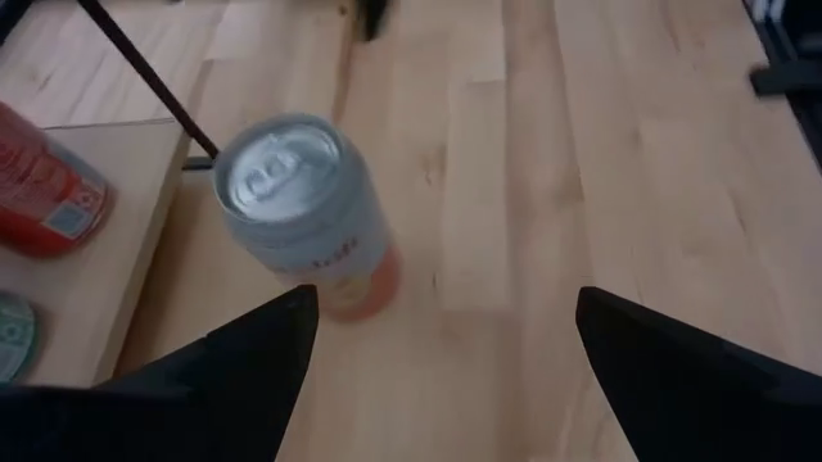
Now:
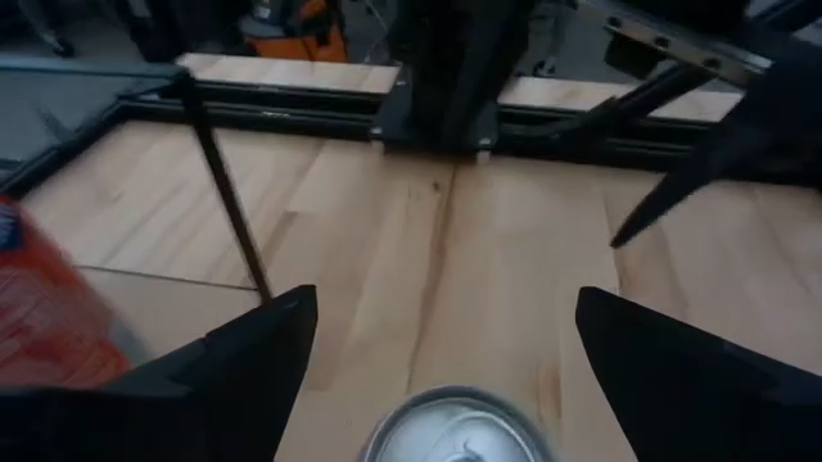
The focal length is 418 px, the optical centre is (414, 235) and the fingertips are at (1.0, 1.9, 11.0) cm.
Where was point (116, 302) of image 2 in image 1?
[75, 150]
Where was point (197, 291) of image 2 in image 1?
[141, 131]
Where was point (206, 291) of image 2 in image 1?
[148, 129]
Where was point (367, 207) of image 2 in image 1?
[279, 41]
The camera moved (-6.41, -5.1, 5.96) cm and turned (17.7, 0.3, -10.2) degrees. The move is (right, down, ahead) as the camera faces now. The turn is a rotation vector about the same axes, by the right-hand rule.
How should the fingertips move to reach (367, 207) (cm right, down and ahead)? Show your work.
Same point in image 1: (279, 41)
Lens distortion: small
With the camera's turn undone = (279, 41) rotated by (-17.7, -0.3, 10.2) degrees = (312, 163)
Parallax in x = 312 - 367 = -55 px
Pixels from centre = 312 - 414 = -102 px
Depth = (focal length * move right - pixels from centre * move ahead) / parallax = (418 * (-6.41) - (-102) * 5.96) / (-55) = (-2679.38 - (-607.92)) / (-55) = -2071.46 / (-55) = 37.7 cm
Right of the camera = (x - centre x) * depth / focal length = (367 - 414) * 37.7 / 418 = -4.2 cm
Down from the camera = (y - centre y) * depth / focal length = (207 - 235) * 37.7 / 418 = -2.5 cm
Offset = (right, down, depth) - fingertips = (-4.2, -2.5, 37.7) - (1.0, 1.9, 11.0) = (-5.2, -4.4, 26.7) cm
If I closed now, would that point be between the fingertips? no
